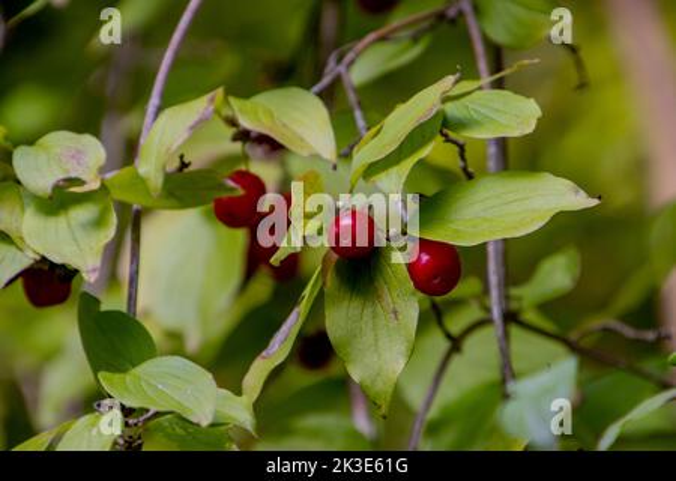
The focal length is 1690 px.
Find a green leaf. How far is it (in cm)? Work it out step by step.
Pixel: (497, 206)
Opposite edges: (410, 223), (597, 199)
Span in pixels = √((597 − 410)² + (223 − 199)²) = 189 px
True span ≈ 5.5 cm
Distance from the camera = focal length × true span ÷ span in pixels = 1690 × 5.5 ÷ 189 = 49.2 cm
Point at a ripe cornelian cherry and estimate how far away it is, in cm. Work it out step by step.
Pixel: (434, 268)
Opposite edges: (433, 295), (436, 241)
Span in pixels = √((436 − 433)² + (295 − 241)²) = 54 px
True span ≈ 1.6 cm
Distance from the camera = focal length × true span ÷ span in pixels = 1690 × 1.6 ÷ 54 = 50.1 cm
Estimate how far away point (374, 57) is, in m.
0.64
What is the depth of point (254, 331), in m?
0.71
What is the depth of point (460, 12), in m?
0.63
